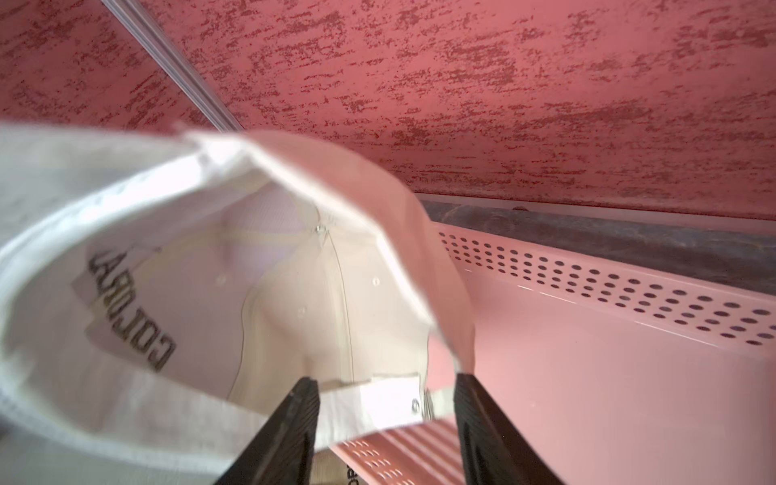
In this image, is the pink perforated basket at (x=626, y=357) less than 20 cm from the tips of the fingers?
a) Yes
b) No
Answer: b) No
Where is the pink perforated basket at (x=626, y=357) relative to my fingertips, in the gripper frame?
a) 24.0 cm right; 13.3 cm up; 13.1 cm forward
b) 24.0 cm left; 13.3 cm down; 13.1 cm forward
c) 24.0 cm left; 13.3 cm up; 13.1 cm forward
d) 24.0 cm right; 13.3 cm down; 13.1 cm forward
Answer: d) 24.0 cm right; 13.3 cm down; 13.1 cm forward
